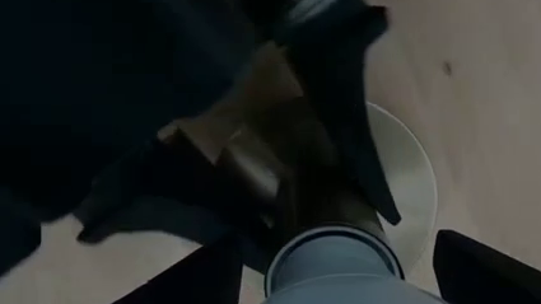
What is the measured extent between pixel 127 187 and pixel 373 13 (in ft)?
0.286

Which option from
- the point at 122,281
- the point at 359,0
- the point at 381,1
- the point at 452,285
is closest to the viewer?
the point at 452,285

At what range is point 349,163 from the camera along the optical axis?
142 millimetres

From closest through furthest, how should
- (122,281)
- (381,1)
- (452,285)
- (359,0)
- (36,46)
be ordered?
1. (36,46)
2. (452,285)
3. (359,0)
4. (381,1)
5. (122,281)

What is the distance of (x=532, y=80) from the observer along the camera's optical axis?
0.182 m

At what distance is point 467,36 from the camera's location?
179 mm

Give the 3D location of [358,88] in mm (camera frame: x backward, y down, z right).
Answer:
(-130, -20, 28)

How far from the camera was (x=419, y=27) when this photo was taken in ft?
0.587

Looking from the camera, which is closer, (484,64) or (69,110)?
(69,110)

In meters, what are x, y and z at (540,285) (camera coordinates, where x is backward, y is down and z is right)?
(-0.069, 0.024, 0.048)

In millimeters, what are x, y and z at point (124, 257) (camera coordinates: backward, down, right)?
(-207, 52, -72)

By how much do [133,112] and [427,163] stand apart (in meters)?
0.160

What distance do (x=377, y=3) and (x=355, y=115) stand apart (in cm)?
7.0

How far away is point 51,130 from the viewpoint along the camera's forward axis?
0.206 feet

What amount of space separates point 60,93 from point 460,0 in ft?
0.559

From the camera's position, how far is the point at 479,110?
0.186 m

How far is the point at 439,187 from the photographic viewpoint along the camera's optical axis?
19.4 cm

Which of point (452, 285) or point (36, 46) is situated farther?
point (452, 285)

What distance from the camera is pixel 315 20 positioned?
113 millimetres

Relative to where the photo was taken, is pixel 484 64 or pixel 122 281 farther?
pixel 122 281

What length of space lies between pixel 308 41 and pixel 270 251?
70 mm

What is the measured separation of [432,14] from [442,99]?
0.123 feet

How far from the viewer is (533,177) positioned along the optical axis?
192mm
